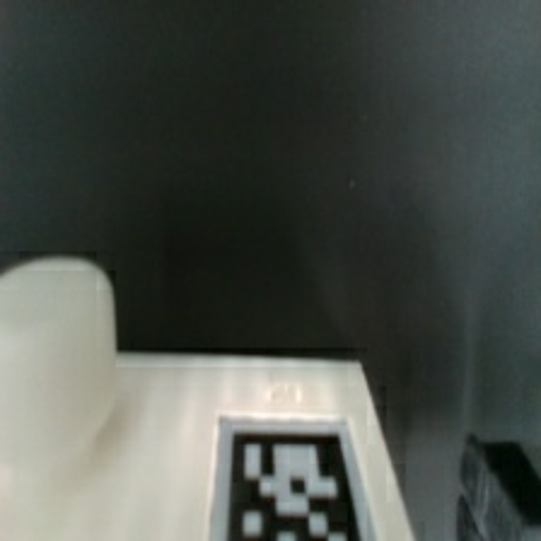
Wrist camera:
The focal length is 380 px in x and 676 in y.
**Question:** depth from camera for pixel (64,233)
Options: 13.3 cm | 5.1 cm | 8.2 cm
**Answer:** 8.2 cm

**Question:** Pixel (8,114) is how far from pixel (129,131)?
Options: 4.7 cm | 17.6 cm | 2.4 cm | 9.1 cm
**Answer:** 2.4 cm

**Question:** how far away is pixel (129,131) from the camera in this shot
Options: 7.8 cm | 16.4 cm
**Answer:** 7.8 cm

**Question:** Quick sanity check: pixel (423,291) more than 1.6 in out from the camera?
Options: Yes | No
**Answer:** Yes

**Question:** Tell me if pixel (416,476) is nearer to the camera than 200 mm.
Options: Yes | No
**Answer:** Yes

